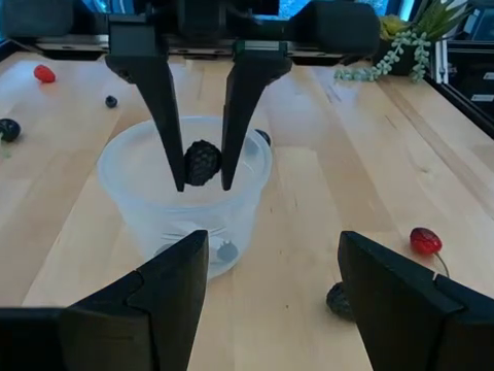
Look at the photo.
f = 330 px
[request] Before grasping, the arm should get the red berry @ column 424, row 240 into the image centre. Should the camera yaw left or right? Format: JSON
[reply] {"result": "right"}
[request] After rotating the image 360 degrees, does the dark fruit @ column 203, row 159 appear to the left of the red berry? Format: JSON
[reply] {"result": "yes"}
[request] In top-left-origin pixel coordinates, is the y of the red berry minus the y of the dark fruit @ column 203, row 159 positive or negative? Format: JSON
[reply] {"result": "positive"}
